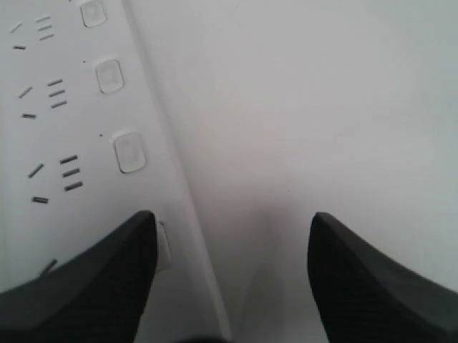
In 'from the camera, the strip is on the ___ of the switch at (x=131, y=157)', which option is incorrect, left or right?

Right.

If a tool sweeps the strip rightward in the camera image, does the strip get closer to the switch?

Yes.

